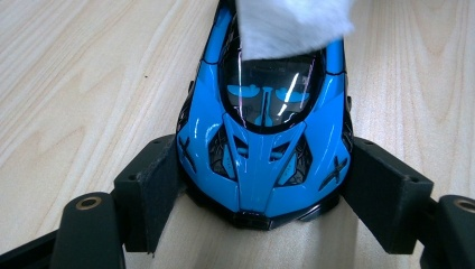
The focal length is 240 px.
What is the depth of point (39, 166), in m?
0.116
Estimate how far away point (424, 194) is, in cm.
6.1
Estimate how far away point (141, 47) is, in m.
0.146
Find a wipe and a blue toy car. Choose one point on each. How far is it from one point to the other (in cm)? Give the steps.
Wipe: pixel (287, 27), depth ≈ 9.5 cm
Blue toy car: pixel (264, 131), depth ≈ 8.1 cm
Offset across the image ≈ 4.2 cm
Depth offset = 9.5 - 8.1 = 1.4 cm
Total distance = √(offset across the image² + depth offset²) = √(4.2² + 1.4²) = 4.4 cm
